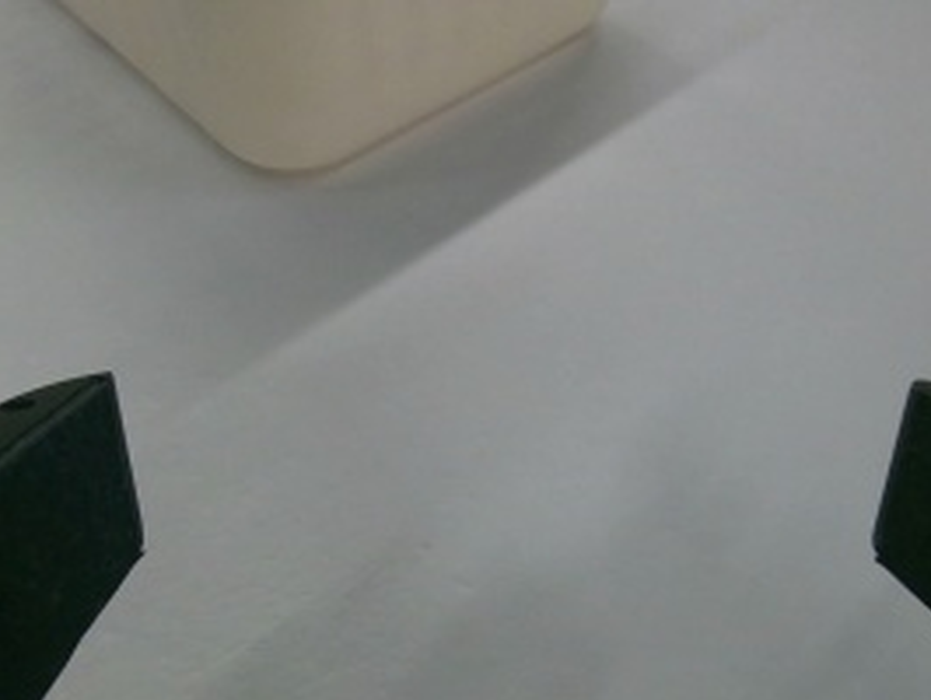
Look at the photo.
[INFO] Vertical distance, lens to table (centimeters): 12.8
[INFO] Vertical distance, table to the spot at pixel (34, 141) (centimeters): 0.0
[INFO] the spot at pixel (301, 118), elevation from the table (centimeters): 2.1
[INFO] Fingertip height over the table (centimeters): 3.5
